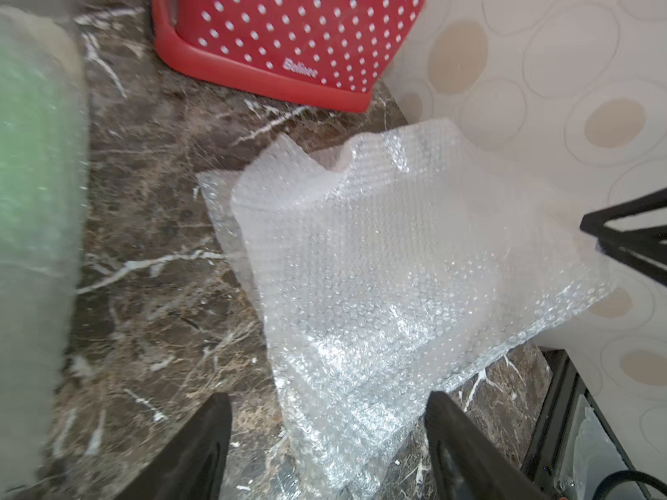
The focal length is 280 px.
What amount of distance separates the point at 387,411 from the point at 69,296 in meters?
0.273

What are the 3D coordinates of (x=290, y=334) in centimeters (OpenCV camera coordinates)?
(-3.9, 7.2, 25.3)

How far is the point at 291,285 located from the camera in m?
0.267

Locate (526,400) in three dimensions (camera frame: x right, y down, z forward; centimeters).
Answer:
(28.0, 20.5, 41.3)

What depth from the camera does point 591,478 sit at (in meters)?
0.421

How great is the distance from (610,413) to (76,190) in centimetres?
78.9

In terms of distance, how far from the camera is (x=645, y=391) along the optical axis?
45.9cm

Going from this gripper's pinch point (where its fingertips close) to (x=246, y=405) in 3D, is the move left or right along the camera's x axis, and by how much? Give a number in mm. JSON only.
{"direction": "left", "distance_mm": 67}

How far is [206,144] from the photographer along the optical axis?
28.5 centimetres

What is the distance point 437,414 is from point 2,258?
19.8 centimetres

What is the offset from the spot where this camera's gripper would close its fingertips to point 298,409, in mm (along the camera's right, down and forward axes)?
(-28, 78, 145)

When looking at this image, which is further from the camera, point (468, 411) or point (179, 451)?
point (468, 411)

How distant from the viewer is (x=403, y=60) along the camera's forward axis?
55.7cm

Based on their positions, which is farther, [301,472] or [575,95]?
[575,95]

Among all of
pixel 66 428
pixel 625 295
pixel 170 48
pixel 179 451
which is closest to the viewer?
pixel 179 451

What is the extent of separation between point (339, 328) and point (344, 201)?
0.146 meters

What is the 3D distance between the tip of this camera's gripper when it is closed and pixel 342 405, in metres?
0.185

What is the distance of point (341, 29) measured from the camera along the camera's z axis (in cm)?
29.5

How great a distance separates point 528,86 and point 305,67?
13.98 inches

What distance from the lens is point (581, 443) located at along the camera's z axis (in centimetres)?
43.6

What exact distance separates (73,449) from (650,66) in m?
0.663

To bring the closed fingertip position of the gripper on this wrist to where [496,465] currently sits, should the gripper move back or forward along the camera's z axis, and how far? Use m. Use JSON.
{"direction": "back", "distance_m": 0.030}

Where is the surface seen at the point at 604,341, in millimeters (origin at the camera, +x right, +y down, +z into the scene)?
(450, 143, 475)

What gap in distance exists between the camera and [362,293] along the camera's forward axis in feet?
1.004

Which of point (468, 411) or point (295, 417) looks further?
point (468, 411)

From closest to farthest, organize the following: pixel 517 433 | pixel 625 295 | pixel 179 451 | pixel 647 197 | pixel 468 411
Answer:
1. pixel 179 451
2. pixel 647 197
3. pixel 468 411
4. pixel 517 433
5. pixel 625 295

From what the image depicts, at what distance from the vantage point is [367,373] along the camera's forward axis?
278mm
